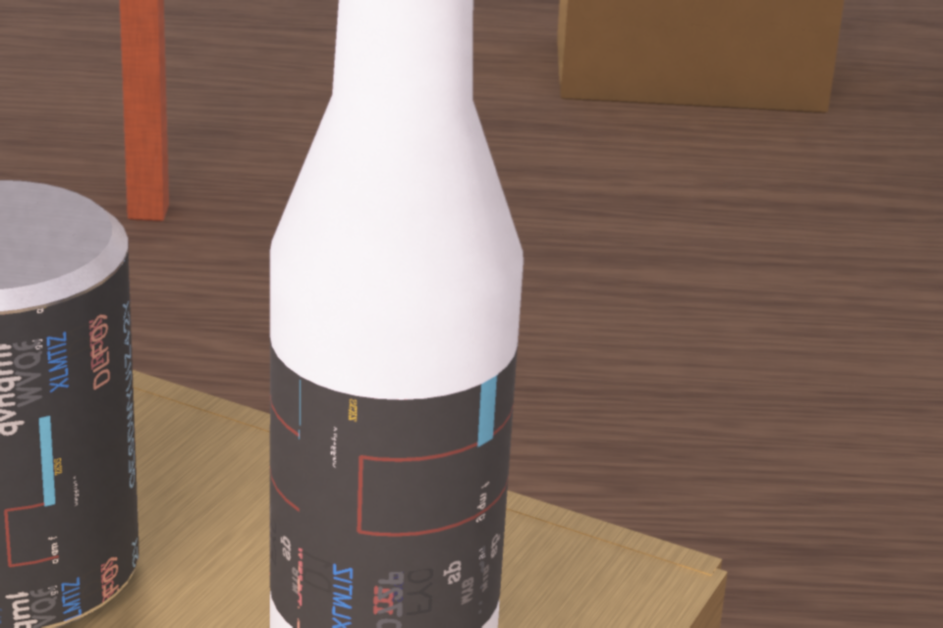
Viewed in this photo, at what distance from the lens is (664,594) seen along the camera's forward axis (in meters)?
0.596

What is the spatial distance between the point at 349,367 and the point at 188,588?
0.499 feet

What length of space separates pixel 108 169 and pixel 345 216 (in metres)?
2.429

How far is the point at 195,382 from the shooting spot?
91.86 inches

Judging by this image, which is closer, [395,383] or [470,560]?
[395,383]

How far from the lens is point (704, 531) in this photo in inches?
83.42

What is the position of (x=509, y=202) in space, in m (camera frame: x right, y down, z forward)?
(0.052, -0.155, 2.796)

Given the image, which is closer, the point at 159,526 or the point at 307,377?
the point at 307,377

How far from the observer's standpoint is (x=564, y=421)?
2.298 metres

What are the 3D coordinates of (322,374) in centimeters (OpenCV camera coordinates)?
(-3.4, 1.4, 46.7)

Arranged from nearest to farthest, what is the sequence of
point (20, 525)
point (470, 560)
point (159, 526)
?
point (470, 560) < point (20, 525) < point (159, 526)

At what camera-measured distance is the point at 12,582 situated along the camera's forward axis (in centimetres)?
55.0

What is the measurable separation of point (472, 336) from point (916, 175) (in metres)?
2.574

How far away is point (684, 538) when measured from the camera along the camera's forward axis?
2.106 m

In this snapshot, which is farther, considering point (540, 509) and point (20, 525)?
point (540, 509)

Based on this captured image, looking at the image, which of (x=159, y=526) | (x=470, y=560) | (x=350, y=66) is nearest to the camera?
(x=350, y=66)

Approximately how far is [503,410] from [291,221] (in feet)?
0.228

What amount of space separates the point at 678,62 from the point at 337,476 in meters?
2.674

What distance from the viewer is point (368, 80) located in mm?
444

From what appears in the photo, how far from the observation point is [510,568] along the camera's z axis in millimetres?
604

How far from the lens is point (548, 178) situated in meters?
2.874

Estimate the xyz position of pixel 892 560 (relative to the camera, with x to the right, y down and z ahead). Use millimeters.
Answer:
(436, 256, 2089)

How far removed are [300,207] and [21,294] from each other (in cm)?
9.2
